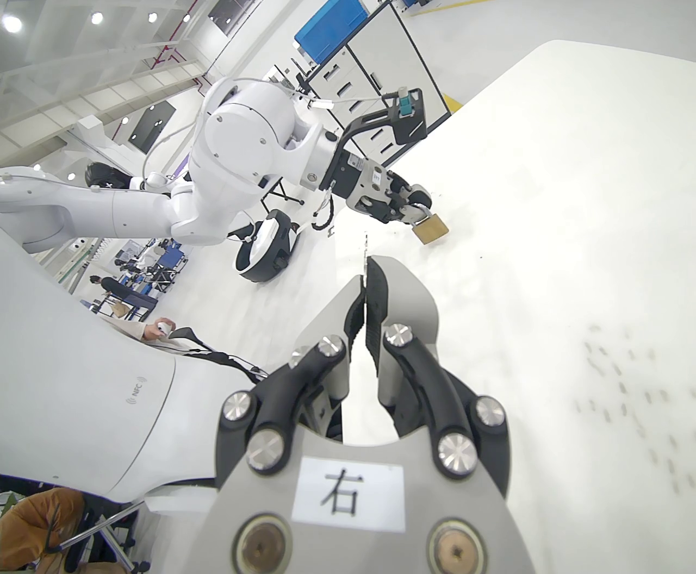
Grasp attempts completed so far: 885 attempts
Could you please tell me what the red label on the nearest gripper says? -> The label is actually white rather than red, and it bears the character 右.
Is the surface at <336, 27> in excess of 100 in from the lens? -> No
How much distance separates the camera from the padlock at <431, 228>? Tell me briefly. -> 15.1 in, roughly.
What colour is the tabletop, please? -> The tabletop is white.
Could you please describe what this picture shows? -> A robot's wrist camera looks past its own gripper at a white table, where another white robotic arm is holding a small padlock, with a bright workshop-like room in the background.
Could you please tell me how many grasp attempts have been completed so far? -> So far, 885 grasp attempts have been completed.
